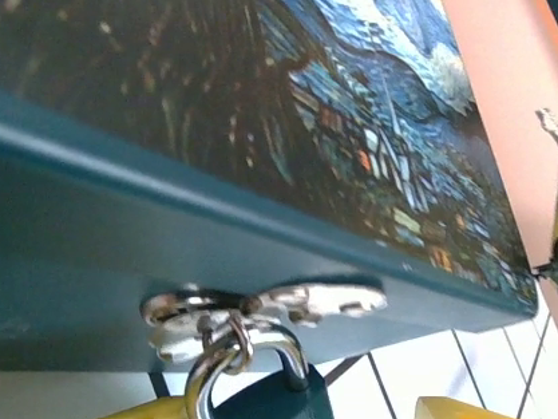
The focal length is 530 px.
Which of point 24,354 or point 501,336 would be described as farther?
point 501,336

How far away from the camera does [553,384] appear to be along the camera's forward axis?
42.5 centimetres

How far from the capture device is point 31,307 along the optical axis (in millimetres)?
63

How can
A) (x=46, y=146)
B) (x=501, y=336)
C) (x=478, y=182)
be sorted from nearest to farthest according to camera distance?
(x=46, y=146), (x=478, y=182), (x=501, y=336)

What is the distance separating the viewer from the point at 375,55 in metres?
0.09

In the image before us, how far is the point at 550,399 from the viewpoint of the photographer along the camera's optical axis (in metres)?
0.40

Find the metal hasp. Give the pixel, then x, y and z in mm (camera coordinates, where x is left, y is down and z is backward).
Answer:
[264,303], at (2, 12, -67)

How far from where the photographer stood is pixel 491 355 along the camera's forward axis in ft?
1.05

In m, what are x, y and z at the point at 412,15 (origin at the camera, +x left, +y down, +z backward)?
(-0.029, -0.041, -0.113)

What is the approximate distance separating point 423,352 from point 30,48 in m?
0.24

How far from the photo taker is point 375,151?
0.07m

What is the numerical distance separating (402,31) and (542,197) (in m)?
0.53

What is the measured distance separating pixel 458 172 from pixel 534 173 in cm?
53.0

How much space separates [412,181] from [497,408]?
268 mm

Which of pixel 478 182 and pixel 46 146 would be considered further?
pixel 478 182

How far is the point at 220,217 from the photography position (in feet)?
0.15

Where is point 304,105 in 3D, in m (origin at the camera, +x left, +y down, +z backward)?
(-0.003, -0.012, -0.062)

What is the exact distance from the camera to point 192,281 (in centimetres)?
6.1
